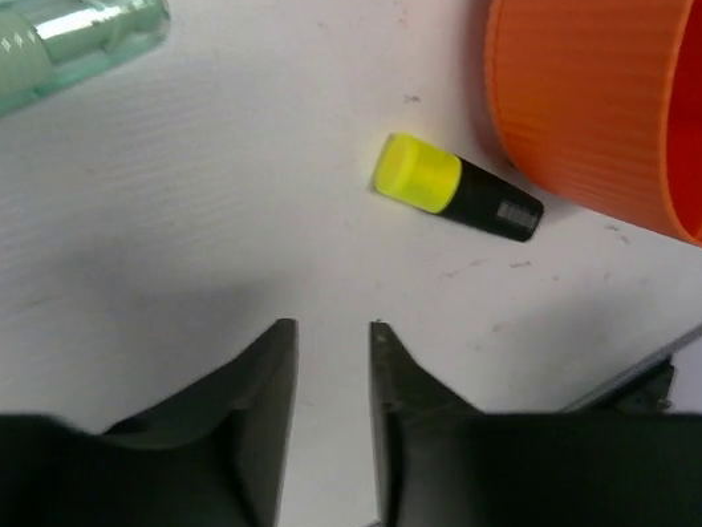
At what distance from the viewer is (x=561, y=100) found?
0.599ft

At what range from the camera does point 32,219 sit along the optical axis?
164 mm

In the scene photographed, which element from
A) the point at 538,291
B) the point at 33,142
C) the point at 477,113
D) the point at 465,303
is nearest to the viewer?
the point at 33,142

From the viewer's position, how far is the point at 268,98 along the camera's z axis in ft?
0.620

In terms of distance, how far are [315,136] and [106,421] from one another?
139 mm

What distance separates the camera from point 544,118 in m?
0.193

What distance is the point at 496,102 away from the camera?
21.3 cm

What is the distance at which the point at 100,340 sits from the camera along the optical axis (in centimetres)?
18.9

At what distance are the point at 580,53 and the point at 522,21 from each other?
0.096 feet

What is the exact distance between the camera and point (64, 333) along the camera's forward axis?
0.181 metres

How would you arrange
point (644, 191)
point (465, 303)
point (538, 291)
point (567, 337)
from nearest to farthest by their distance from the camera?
point (644, 191) → point (465, 303) → point (538, 291) → point (567, 337)

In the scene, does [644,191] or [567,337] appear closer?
[644,191]

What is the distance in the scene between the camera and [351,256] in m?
0.234

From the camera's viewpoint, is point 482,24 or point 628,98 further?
point 482,24

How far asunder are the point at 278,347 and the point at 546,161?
0.476ft

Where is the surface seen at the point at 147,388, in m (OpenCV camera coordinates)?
(-0.081, 0.050, 0.206)

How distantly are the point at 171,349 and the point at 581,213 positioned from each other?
24.2cm

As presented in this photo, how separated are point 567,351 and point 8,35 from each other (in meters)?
0.351

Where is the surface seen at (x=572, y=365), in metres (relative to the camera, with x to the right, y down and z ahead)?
(0.159, 0.074, 0.372)

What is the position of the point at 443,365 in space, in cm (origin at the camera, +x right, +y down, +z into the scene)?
(5.3, 5.8, 29.6)

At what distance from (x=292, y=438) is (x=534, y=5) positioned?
213 mm

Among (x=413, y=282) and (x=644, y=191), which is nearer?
(x=644, y=191)

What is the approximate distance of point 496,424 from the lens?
3.4 cm
